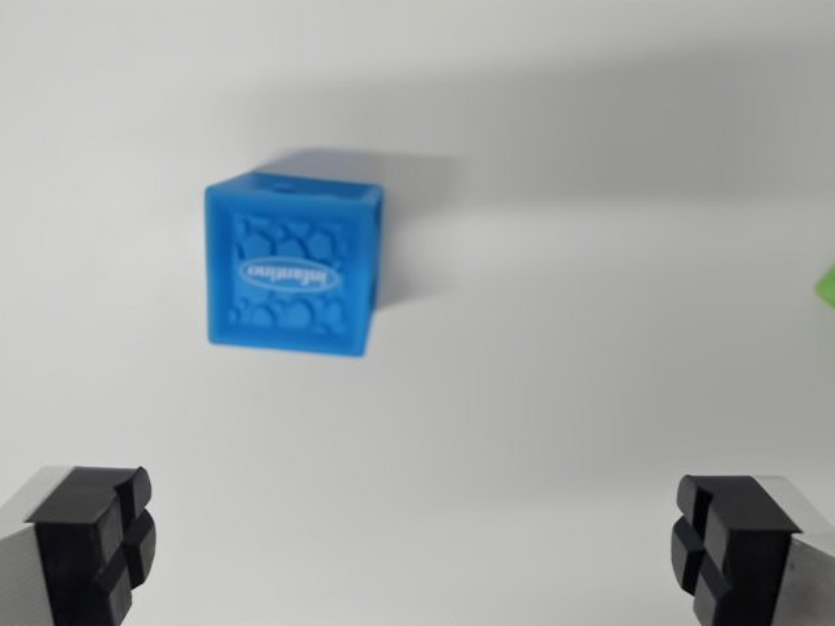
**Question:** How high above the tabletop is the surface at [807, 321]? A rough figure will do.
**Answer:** Roughly 0mm

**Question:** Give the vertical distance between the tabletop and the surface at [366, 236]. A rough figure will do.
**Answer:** Roughly 51mm

